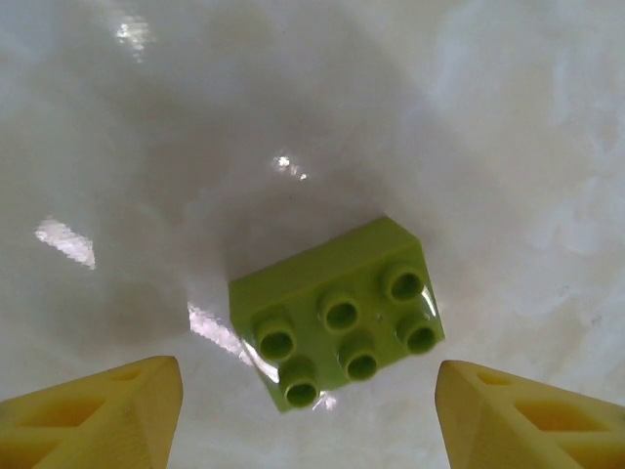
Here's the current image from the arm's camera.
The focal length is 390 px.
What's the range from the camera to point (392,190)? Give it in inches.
About 4in.
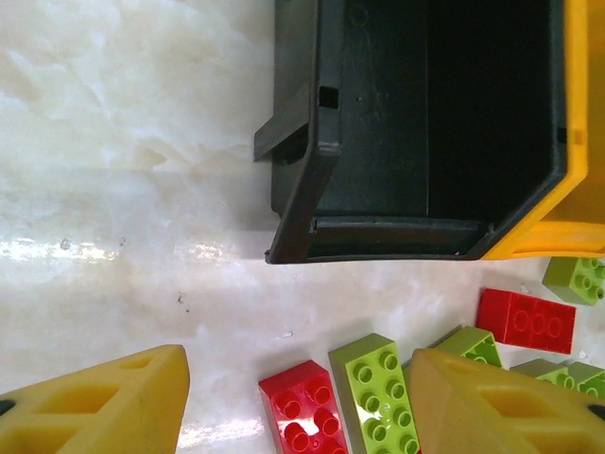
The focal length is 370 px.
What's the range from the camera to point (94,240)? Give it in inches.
About 6in.
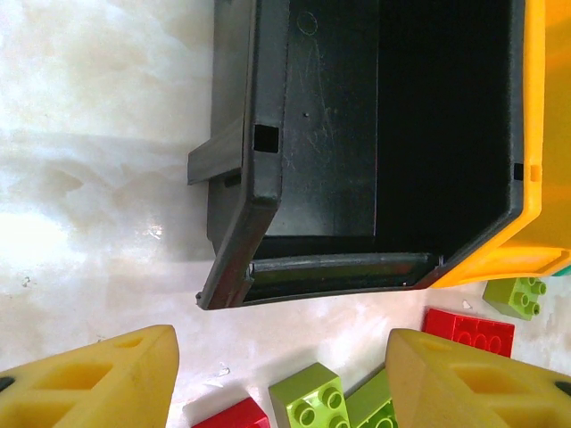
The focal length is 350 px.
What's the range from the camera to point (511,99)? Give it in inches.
About 5in.
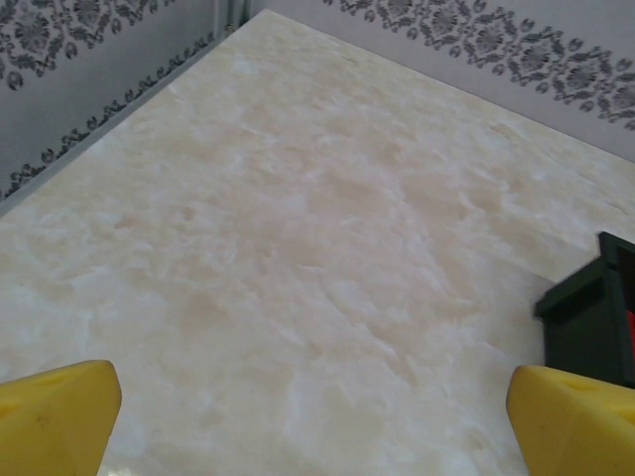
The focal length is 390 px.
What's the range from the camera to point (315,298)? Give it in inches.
About 12in.
